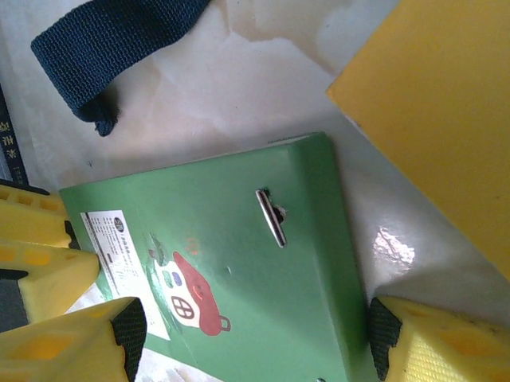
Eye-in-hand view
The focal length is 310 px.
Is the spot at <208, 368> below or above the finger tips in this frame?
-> below
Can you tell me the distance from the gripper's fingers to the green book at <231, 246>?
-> 2.2cm
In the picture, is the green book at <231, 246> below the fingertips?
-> no
